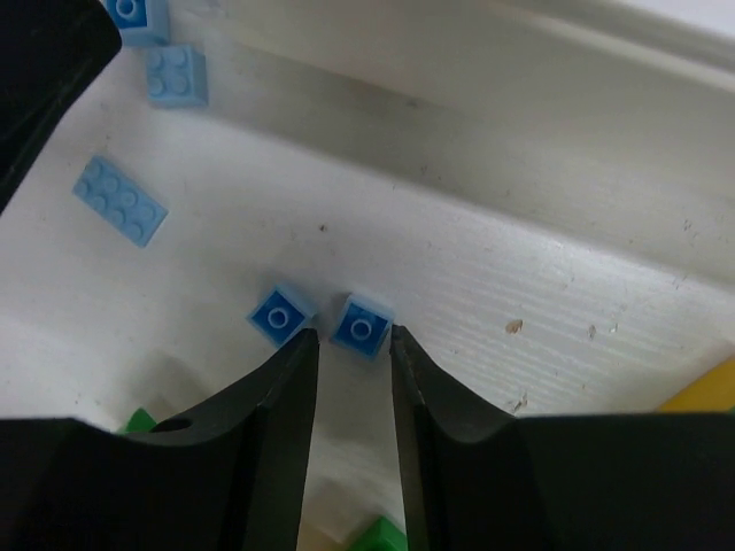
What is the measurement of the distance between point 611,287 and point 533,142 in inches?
2.04

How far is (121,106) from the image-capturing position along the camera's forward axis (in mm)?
153

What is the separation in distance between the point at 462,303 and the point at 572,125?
0.06 metres

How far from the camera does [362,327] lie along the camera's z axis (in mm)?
145

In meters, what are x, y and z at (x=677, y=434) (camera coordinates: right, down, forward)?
(0.023, 0.011, 0.033)

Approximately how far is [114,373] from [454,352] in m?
0.12

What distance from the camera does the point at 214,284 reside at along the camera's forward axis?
6.20 inches

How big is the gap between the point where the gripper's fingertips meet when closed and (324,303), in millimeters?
16

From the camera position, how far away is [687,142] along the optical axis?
13.3 centimetres

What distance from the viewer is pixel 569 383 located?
14.8cm

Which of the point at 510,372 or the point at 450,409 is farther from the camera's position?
the point at 510,372

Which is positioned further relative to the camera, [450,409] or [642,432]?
[450,409]

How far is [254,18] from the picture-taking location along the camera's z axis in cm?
14.4

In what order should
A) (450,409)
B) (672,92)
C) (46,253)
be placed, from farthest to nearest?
1. (46,253)
2. (672,92)
3. (450,409)

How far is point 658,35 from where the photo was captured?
0.424 feet

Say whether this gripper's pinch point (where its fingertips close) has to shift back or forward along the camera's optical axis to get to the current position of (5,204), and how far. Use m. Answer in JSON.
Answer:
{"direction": "back", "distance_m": 0.061}

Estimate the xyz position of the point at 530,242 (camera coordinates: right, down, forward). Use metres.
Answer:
(0.051, -0.011, 0.144)

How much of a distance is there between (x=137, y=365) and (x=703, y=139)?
7.87 inches

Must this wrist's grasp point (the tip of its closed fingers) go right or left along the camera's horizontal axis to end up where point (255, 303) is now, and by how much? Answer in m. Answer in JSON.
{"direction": "left", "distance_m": 0.034}

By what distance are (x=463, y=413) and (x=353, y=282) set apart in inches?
3.13

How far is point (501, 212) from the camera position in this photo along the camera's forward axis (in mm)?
144

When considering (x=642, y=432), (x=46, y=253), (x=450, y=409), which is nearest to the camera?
(x=642, y=432)

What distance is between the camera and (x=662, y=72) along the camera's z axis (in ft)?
0.43

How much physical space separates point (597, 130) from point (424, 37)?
0.06 metres

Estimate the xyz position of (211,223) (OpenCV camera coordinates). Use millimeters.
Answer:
(-54, -19, 155)

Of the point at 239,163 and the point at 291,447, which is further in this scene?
the point at 239,163

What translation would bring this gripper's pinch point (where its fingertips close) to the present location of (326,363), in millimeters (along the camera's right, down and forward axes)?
(-10, 10, 7)
